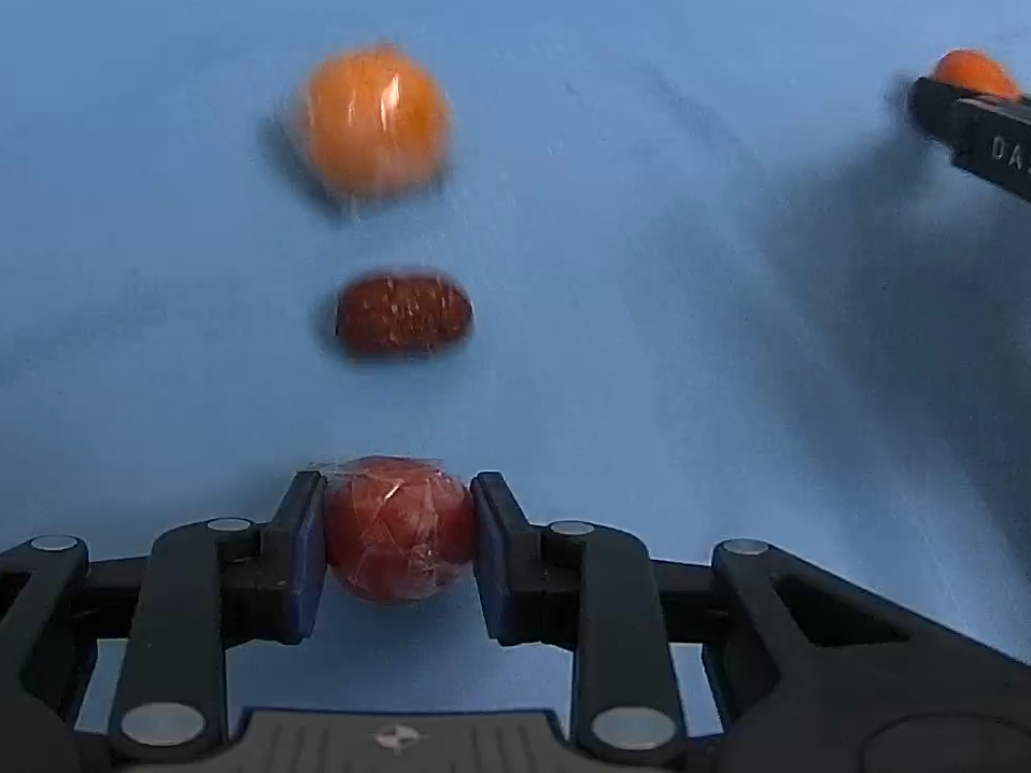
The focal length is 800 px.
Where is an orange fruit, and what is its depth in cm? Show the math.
Pixel: (376, 120)
Opposite edges: (301, 140), (447, 103)
Apparent span = √((447 - 301)² + (140 - 103)²) = 151 px
Physical span ≈ 3.8 cm
Depth = focal length × physical span / apparent span = 800 × 3.8 / 151 = 20.1 cm
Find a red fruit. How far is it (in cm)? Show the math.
Pixel: (400, 522)
Opposite edges: (399, 458), (399, 601)
Apparent span = 601 - 458 = 143 px
Physical span ≈ 2.4 cm
Depth = focal length × physical span / apparent span = 800 × 2.4 / 143 = 13.4 cm
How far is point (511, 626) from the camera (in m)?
0.098
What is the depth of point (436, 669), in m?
0.159
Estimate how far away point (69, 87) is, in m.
0.228
